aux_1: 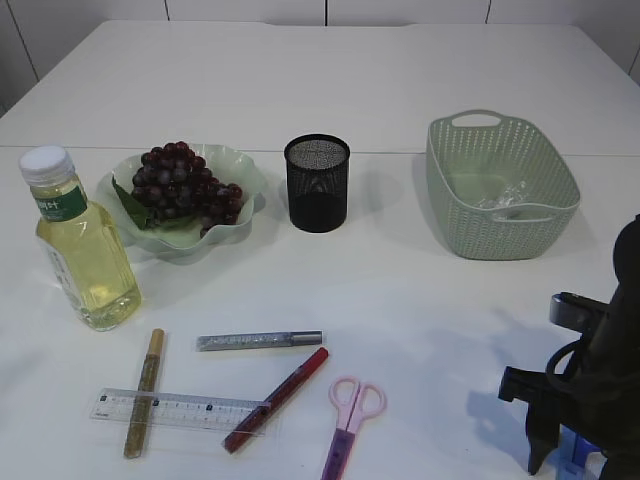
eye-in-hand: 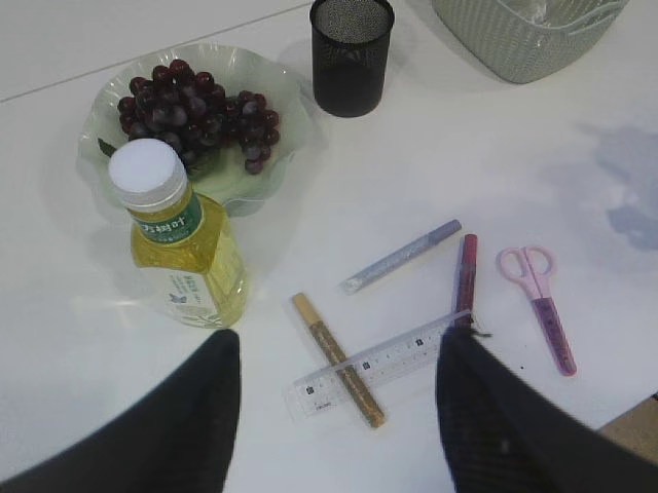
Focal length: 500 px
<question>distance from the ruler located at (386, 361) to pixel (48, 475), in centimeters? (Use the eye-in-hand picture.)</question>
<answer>38.8</answer>
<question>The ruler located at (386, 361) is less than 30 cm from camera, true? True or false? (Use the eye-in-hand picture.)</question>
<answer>false</answer>
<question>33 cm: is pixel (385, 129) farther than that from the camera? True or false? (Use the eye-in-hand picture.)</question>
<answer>true</answer>
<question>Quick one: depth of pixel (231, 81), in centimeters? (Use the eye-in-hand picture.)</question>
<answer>54.7</answer>
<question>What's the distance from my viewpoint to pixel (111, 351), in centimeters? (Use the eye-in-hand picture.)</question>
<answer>43.9</answer>
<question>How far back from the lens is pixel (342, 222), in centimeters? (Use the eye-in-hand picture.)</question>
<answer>50.1</answer>
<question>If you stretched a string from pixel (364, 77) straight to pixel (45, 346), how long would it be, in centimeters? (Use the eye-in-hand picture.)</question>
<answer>38.8</answer>
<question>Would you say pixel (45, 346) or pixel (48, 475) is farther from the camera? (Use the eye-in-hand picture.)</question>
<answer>pixel (45, 346)</answer>
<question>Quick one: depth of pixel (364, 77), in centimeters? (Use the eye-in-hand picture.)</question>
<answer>51.8</answer>
